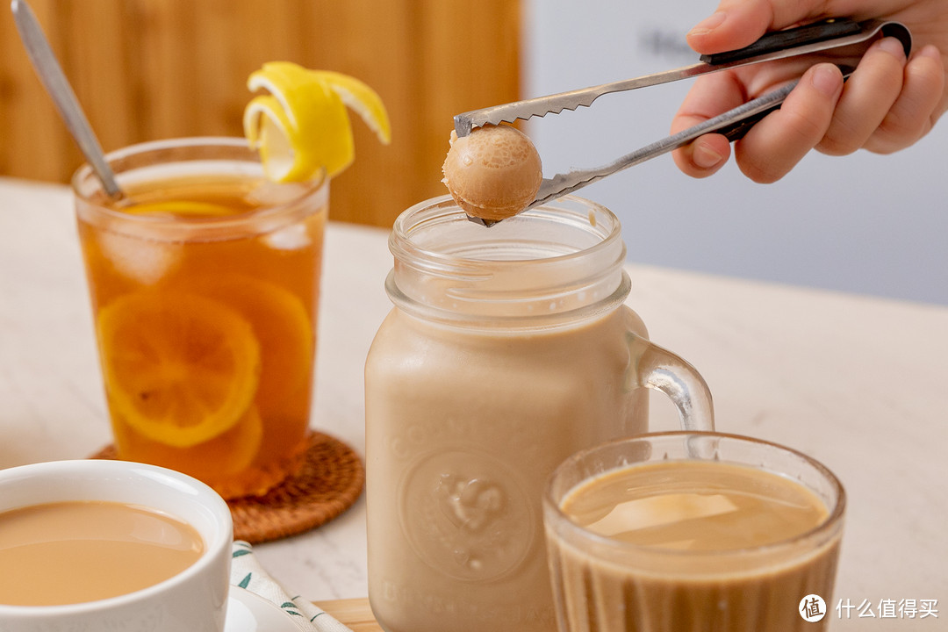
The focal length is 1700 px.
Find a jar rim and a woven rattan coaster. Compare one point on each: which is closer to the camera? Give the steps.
Jar rim: at (507, 265), depth ≈ 47.4 cm
Woven rattan coaster: at (298, 493), depth ≈ 59.7 cm
Comparison: 47.4 < 59.7
Answer: jar rim
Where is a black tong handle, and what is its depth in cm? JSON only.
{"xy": [788, 39], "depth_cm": 53.1}
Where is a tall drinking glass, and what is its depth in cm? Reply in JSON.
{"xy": [205, 308], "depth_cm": 57.0}
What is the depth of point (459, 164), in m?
0.470
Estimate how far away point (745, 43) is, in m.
0.529
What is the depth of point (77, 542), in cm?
46.8
